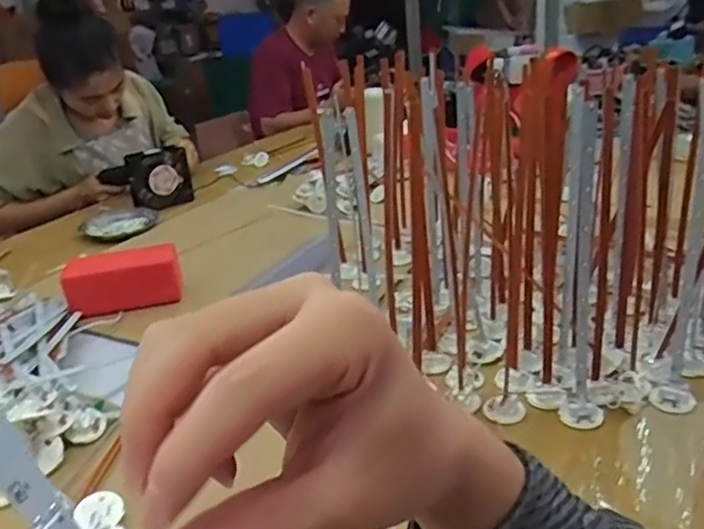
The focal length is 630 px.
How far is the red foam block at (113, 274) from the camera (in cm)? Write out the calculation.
Edges: (62, 289), (181, 270)
Real size ≈ 17.0 cm
Apparent size = sqrt((181 - 62)^2 + (289 - 270)^2) = 121 px
Depth = focal length * real size / apparent size = 630 * 17.0 / 121 = 88.5 cm
